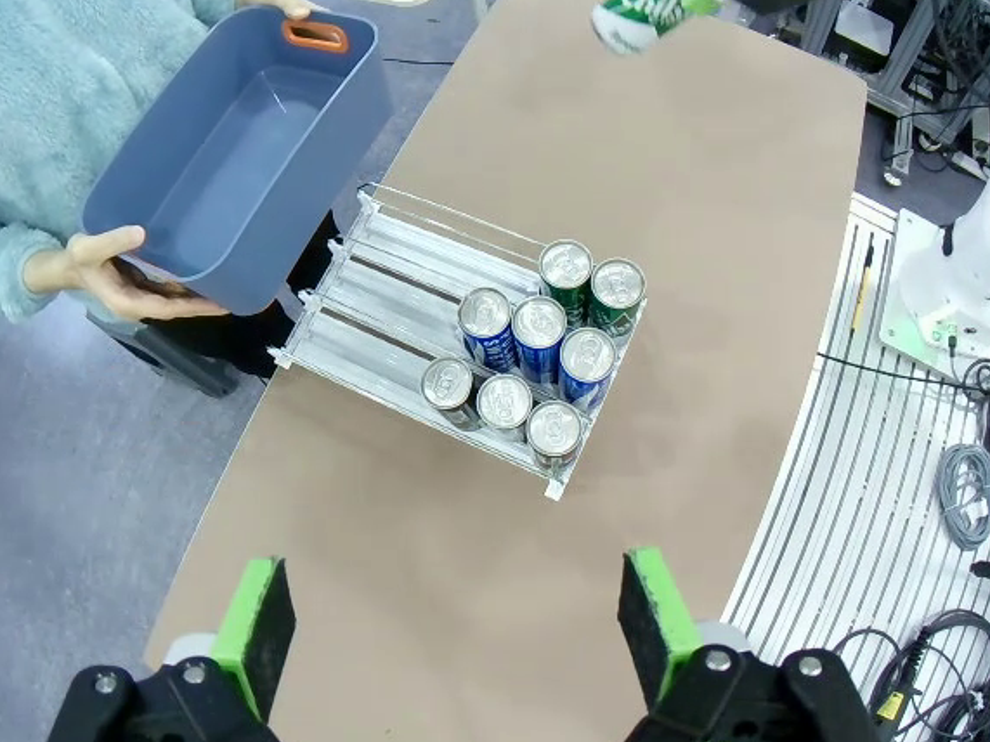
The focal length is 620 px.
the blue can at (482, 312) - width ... 1.7 inches
